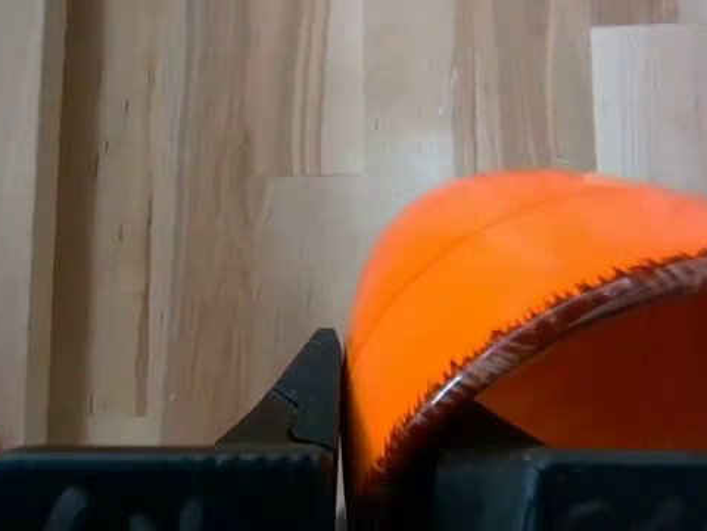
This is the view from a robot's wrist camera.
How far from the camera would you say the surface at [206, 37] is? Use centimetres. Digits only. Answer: 19.9
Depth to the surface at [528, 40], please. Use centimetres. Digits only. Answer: 19.6
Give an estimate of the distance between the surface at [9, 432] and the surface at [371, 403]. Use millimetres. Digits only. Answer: 138
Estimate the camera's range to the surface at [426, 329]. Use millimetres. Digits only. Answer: 70
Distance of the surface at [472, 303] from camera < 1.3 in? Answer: Nope
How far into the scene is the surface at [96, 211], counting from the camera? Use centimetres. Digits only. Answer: 19.3
